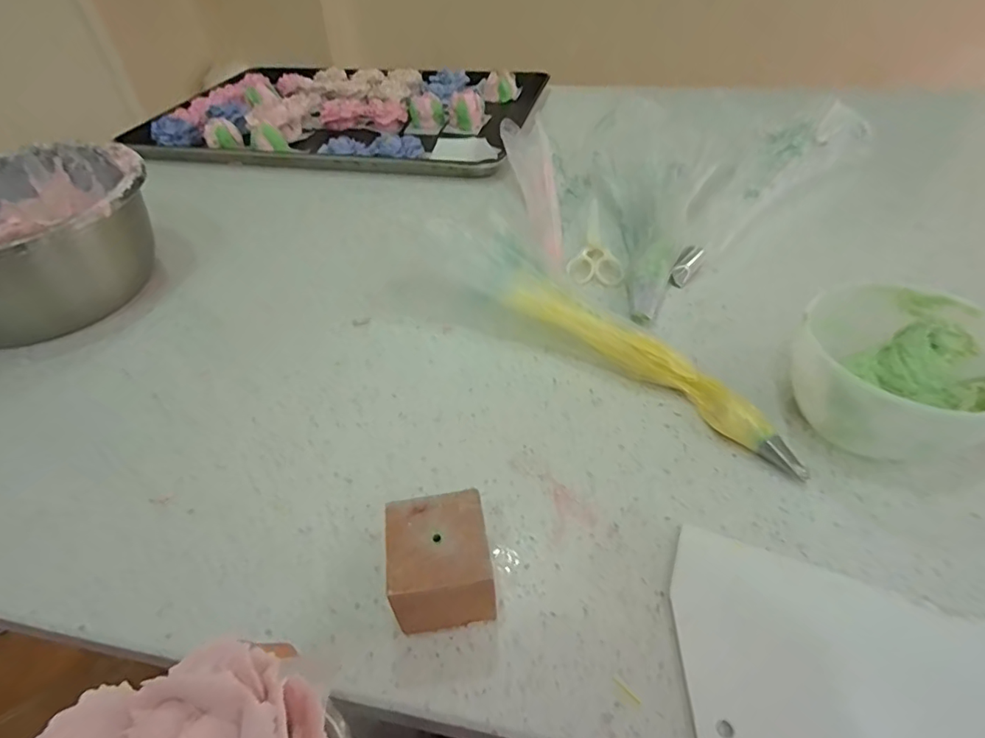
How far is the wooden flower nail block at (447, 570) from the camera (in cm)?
26.1
